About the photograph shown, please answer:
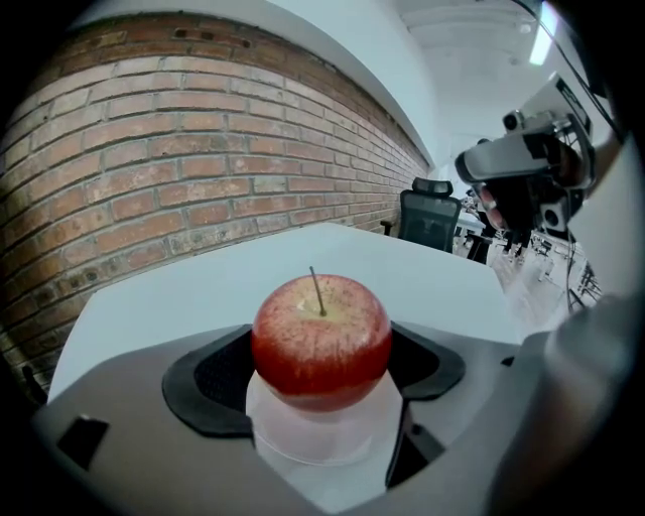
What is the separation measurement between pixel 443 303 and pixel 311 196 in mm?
505

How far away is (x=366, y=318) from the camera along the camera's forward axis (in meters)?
0.07

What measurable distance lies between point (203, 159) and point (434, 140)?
2.71m

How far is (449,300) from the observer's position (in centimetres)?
19.2

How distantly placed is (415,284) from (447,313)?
0.241 feet

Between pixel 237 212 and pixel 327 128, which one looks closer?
pixel 237 212

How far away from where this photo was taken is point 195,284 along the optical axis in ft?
0.71

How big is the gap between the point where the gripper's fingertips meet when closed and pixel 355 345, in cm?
4.8

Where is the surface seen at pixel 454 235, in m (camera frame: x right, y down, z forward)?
(1.011, -0.156, 0.951)

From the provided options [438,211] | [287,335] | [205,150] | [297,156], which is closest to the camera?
[287,335]

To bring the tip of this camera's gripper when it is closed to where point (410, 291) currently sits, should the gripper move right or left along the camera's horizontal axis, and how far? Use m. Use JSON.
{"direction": "right", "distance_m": 0.132}

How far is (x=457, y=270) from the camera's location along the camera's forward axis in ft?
0.88

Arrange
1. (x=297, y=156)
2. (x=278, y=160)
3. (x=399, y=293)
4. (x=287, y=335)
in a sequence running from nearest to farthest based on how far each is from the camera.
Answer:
1. (x=287, y=335)
2. (x=399, y=293)
3. (x=278, y=160)
4. (x=297, y=156)

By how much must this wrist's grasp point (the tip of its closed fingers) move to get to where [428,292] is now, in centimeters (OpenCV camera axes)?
(16.3, 0.7, 10.3)

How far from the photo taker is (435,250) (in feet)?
1.19

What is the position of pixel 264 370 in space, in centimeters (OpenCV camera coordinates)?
(-3.0, 5.9, 6.4)

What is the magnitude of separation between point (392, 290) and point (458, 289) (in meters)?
0.13

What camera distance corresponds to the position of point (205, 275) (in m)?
0.25

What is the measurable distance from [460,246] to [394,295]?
2.97 meters

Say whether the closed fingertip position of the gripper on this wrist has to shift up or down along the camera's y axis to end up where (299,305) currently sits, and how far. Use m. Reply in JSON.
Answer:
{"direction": "up", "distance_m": 0.027}

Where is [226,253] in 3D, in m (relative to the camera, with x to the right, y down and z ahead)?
(-0.234, -0.005, 0.334)

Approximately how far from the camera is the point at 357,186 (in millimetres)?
728

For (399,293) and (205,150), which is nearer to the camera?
(399,293)

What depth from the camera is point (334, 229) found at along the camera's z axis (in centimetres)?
52.8

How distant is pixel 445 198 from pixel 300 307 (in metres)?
1.44

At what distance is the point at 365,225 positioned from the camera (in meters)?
0.90

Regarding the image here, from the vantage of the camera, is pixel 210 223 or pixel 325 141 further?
pixel 325 141
